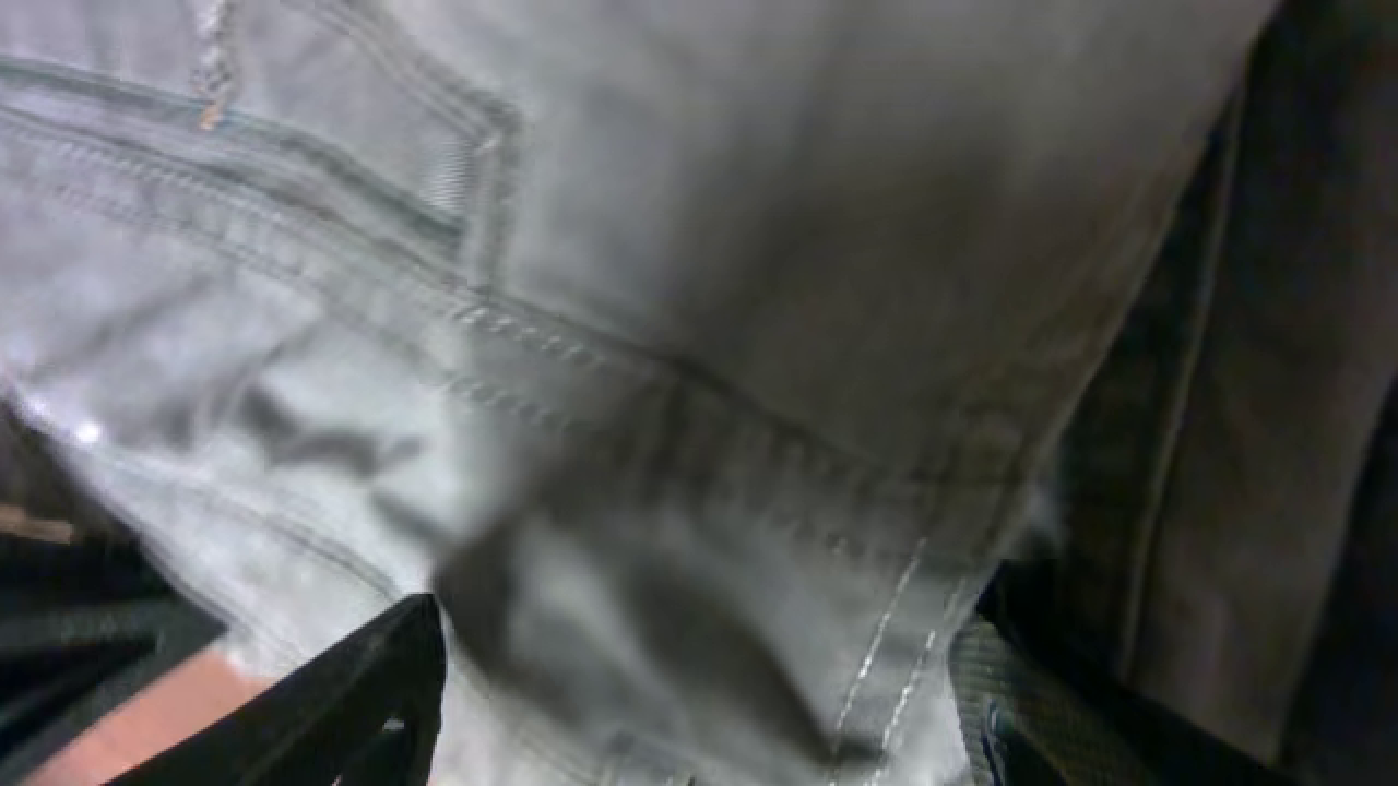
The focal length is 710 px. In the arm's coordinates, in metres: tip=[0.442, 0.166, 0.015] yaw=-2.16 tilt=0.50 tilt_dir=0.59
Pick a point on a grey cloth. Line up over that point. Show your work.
Grey cloth: at (571, 313)
Spot straight below the gripper: (691, 649)
Offset right in the picture ≈ -0.006 m
Offset up in the picture ≈ 0.047 m
Picture right, in the arm's axes = (cos(yaw), sin(yaw)) = (cos(-2.16), sin(-2.16)) = (-0.556, -0.831)
Picture up, in the arm's axes = (-sin(yaw), cos(yaw)) = (0.831, -0.556)
Move = offset right × picture right + offset up × picture up = -0.006 × (-0.556, -0.831) + 0.047 × (0.831, -0.556) = (0.042, -0.021) m
Goal = tip + move = (0.442, 0.166) + (0.042, -0.021) = (0.484, 0.145) m
Length of the move = √(0.042² + (-0.021)²) = 0.047 m
Lined up to begin with (within 0.02 m)? 0.047 ≥ 0.02, so no
